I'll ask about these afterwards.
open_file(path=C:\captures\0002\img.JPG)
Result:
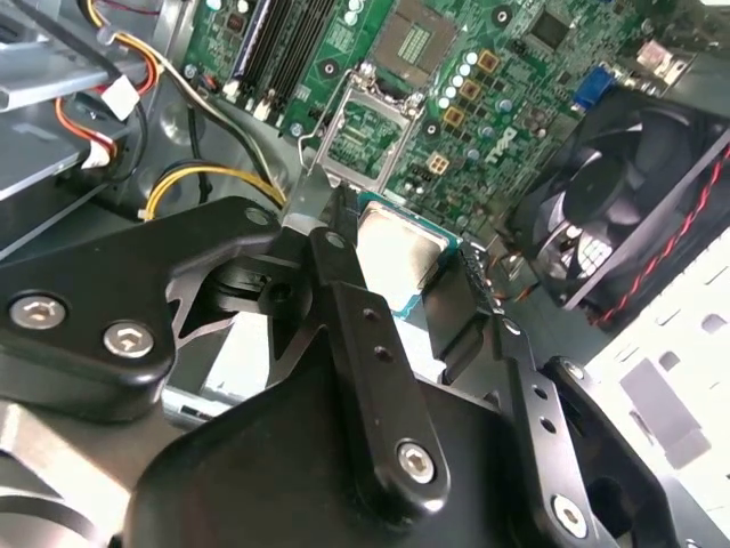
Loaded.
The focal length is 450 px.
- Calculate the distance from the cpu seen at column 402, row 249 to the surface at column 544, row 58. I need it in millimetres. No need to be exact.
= 201
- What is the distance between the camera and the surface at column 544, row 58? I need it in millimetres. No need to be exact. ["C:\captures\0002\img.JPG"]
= 274
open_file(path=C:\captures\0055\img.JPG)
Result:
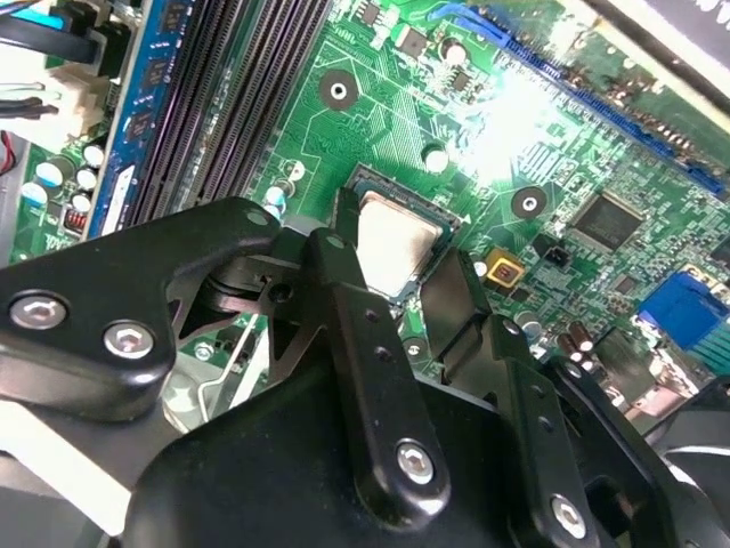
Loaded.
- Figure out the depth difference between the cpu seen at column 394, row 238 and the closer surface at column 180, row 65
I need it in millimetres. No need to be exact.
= 29
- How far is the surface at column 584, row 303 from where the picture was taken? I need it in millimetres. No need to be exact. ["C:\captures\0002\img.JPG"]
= 198
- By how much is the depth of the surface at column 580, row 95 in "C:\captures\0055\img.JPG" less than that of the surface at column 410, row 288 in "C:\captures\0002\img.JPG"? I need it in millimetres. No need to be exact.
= 26
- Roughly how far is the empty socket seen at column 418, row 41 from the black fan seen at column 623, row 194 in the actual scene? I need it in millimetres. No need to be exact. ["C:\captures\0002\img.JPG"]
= 149
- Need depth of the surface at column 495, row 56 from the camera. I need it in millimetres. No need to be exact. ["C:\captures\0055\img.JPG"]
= 134
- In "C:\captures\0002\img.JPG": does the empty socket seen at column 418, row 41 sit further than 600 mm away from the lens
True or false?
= False
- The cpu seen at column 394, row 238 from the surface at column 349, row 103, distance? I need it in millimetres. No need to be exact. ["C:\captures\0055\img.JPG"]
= 47
